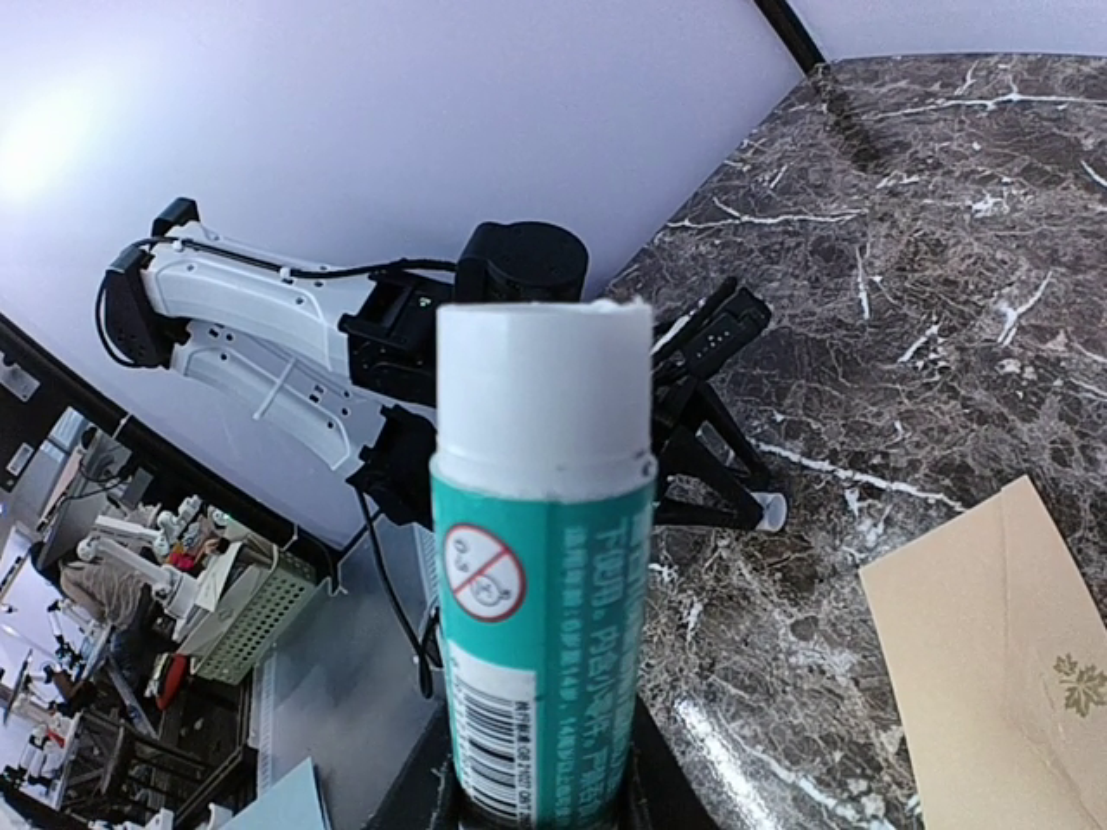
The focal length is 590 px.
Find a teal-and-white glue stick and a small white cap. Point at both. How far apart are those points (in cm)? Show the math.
Teal-and-white glue stick: pixel (543, 467), depth ≈ 5.1 cm
Small white cap: pixel (543, 381), depth ≈ 5.0 cm
Difference in the image plane ≈ 0.7 cm
Depth difference = 5.1 - 5.0 = 0.1 cm
Distance = √(difference in the image plane² + depth difference²) = √(0.7² + 0.1²) = 0.7 cm
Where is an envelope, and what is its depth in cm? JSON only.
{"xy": [990, 626], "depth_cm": 21.3}
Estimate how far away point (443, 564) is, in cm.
5.7
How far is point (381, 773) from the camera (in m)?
0.460
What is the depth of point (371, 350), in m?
0.360
